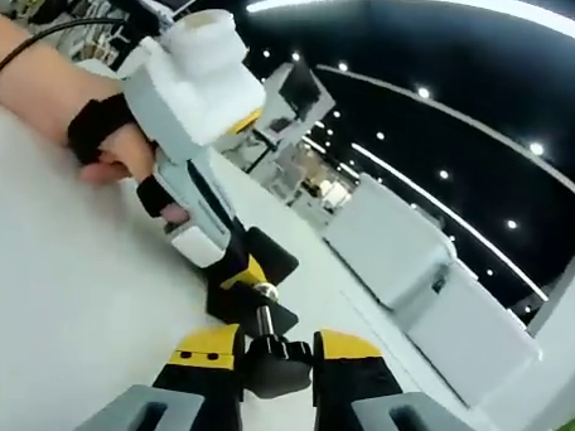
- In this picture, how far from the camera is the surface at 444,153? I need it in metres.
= 3.61
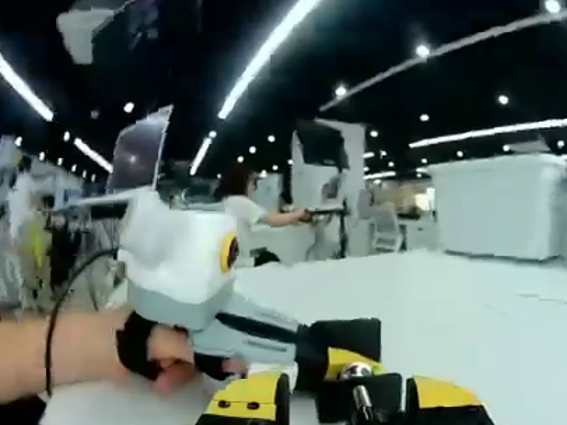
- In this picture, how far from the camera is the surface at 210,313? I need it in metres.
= 0.17
